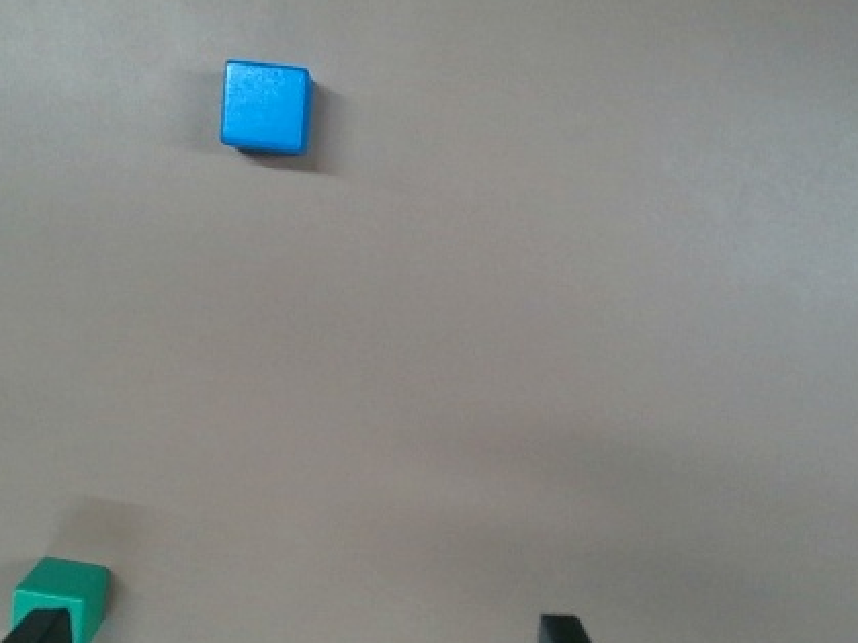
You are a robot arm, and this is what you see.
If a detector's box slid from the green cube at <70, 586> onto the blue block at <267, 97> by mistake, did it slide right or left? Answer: Right.
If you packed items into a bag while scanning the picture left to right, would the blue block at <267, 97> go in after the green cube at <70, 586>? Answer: Yes.
